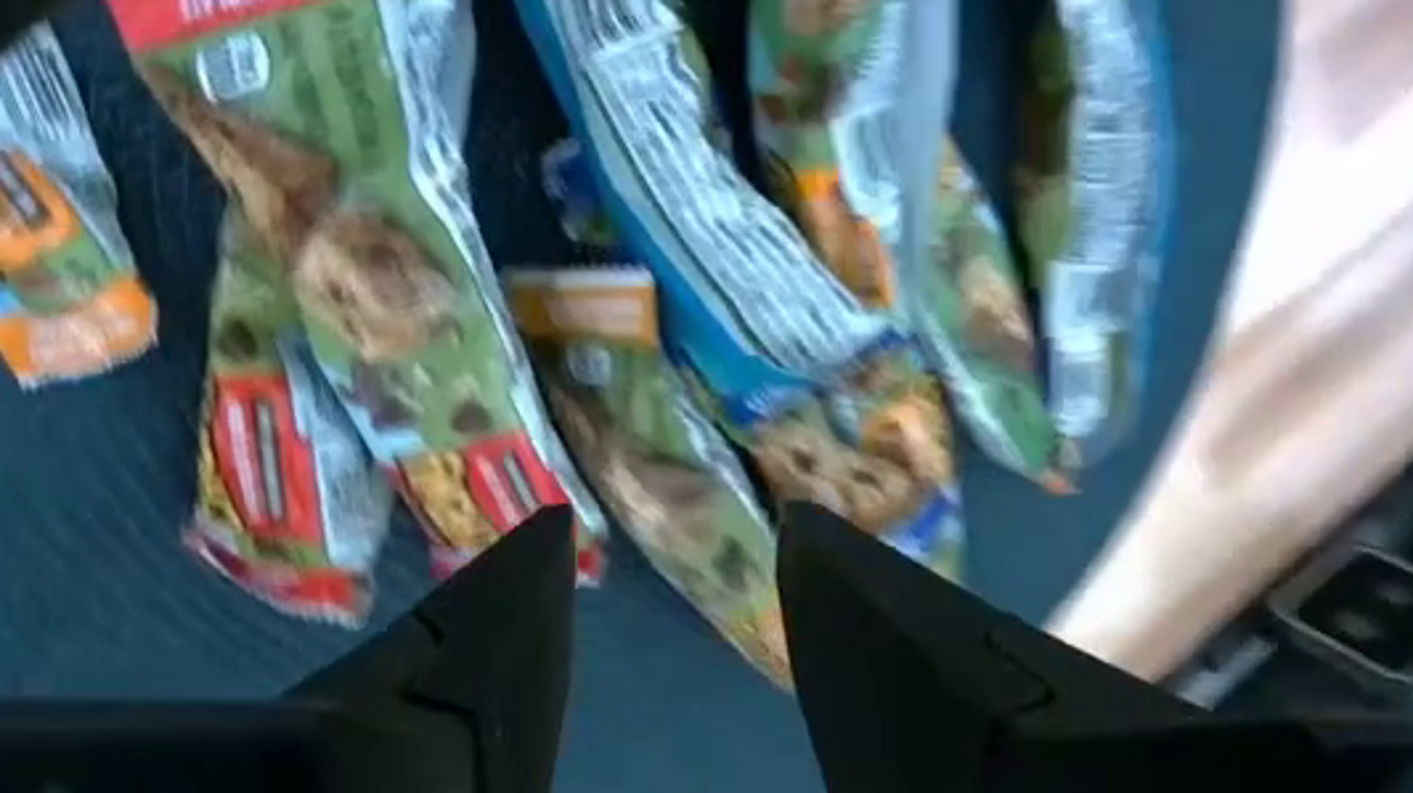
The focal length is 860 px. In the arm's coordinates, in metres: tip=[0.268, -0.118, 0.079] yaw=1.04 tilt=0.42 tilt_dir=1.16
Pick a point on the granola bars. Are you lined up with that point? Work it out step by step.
Granola bars: at (626, 308)
Going straight down, the gripper lands at: (538, 415)
Offset right in the picture ≈ 0.020 m
Offset up in the picture ≈ 0.017 m
Picture right, in the arm's axes = (cos(yaw), sin(yaw)) = (cos(1.04), sin(1.04)) = (0.506, 0.862)
Picture up, in the arm's axes = (-sin(yaw), cos(yaw)) = (-0.862, 0.506)
Move = offset right × picture right + offset up × picture up = 0.020 × (0.506, 0.862) + 0.017 × (-0.862, 0.506) = (-0.005, 0.026) m
Goal = tip + move = (0.268, -0.118) + (-0.005, 0.026) = (0.263, -0.092) m
Length of the move = √((-0.005)² + 0.026²) = 0.026 m
Lined up (within 0.02 m)? 0.026 ≥ 0.02, so no
